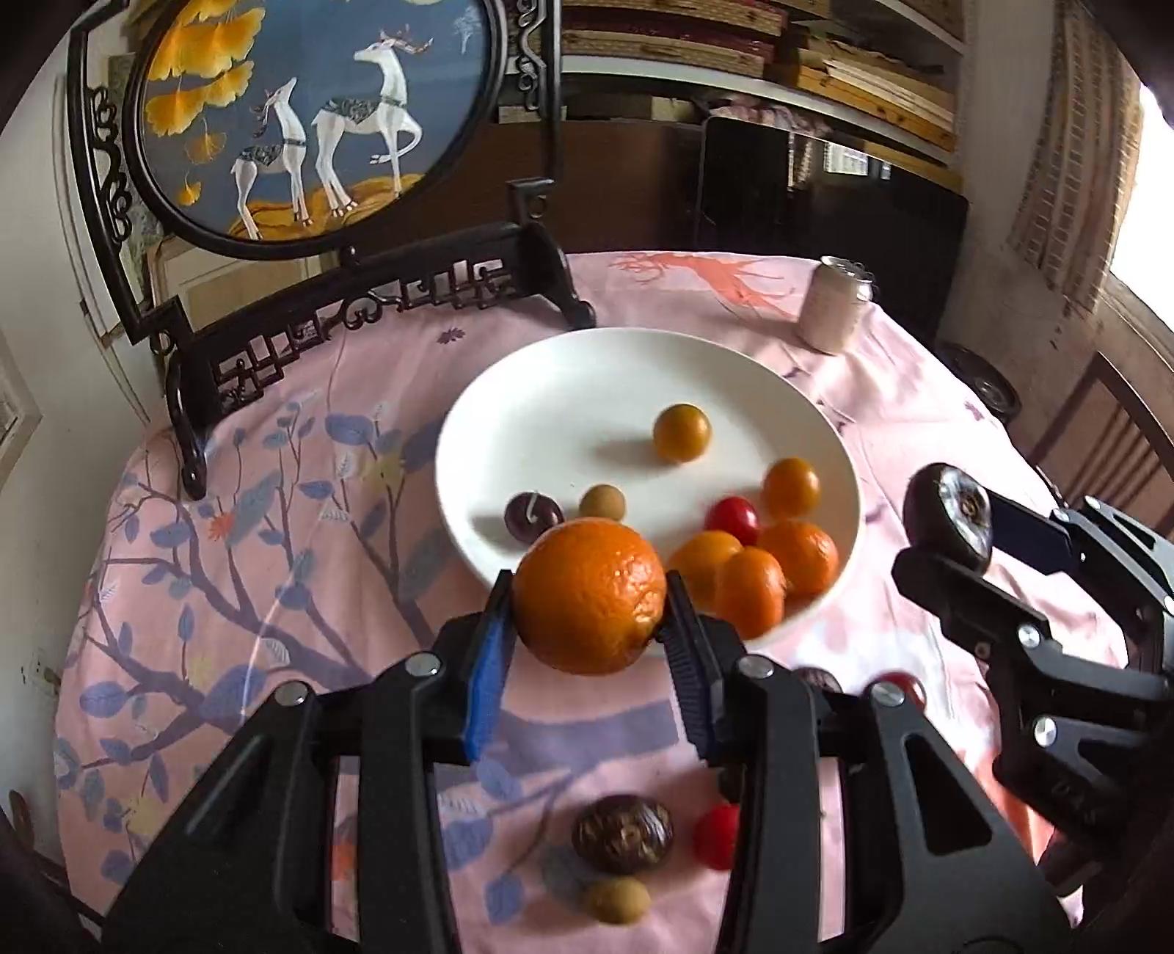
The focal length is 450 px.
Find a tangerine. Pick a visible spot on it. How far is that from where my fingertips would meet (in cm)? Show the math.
Where the fingertips would meet: pixel (586, 583), depth ≈ 13.1 cm
Tangerine: pixel (588, 588), depth ≈ 9.7 cm
Ahead = object depth - fingertip depth = 9.7 - 13.1 = -3.4 cm
Right of the fingertips ≈ 0.1 cm
Down from the fingertips ≈ -0.8 cm
Distance = √(ahead² + right² + down²) = √((-3.4)² + 0.1² + (-0.8)²) = 3.5 cm
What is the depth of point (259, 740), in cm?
5.1
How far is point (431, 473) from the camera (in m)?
0.270
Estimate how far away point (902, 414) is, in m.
0.334
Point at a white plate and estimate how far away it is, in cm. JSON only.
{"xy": [560, 419], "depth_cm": 30.4}
